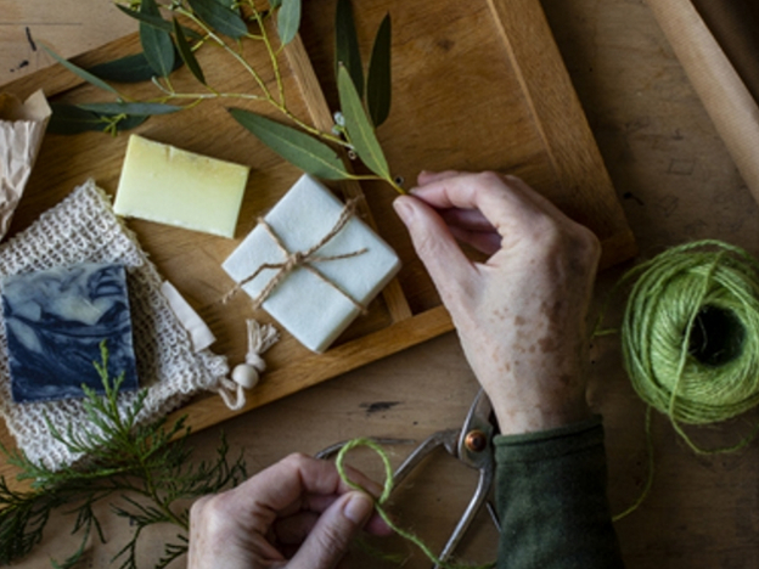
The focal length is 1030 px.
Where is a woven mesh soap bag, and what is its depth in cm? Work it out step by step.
Position in the image: (146, 306)
Edges: (35, 221), (138, 417)
Size in pixels = sqrt((138 - 35)**2 + (417 - 221)**2) = 221 px
Real size ~ 12.5 cm
Distance from the camera = focal length * real size / size in pixels = 1030 * 12.5 / 221 = 58.3 cm
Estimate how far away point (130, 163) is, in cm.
58.0
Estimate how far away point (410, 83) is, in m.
0.608
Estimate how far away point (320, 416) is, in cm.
61.0
